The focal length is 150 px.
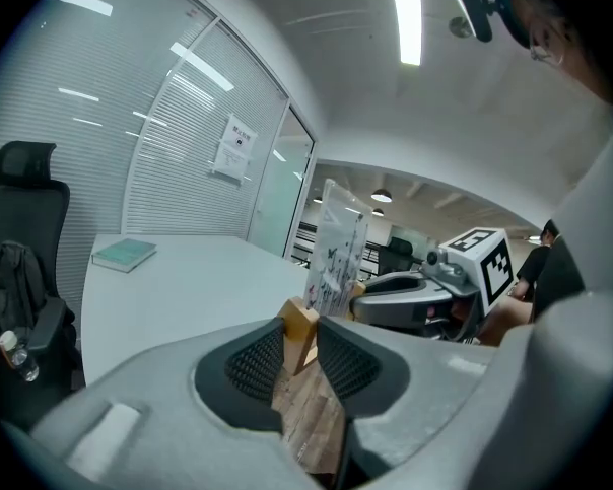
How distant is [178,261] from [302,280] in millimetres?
612

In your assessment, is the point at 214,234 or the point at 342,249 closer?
the point at 342,249

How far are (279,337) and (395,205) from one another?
17.251ft

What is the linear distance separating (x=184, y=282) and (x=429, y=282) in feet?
2.152

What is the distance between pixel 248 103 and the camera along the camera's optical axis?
970mm

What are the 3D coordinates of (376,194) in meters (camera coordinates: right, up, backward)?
(1.701, 1.234, -3.452)

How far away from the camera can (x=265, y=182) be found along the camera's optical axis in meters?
1.581

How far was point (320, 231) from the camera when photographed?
0.342ft

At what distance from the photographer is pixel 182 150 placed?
28.20 inches

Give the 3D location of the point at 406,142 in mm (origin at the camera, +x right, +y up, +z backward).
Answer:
(1567, 1584, -1867)

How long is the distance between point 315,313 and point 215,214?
1.304 metres

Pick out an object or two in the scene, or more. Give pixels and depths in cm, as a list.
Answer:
- card [336,243]: 11.7 cm

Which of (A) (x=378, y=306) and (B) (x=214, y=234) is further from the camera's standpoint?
(B) (x=214, y=234)

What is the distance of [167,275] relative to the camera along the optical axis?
438 mm

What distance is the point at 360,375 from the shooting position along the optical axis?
64 millimetres

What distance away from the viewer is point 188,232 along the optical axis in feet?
3.117

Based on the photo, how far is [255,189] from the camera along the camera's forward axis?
4.730 ft

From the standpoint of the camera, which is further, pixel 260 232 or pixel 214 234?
pixel 260 232
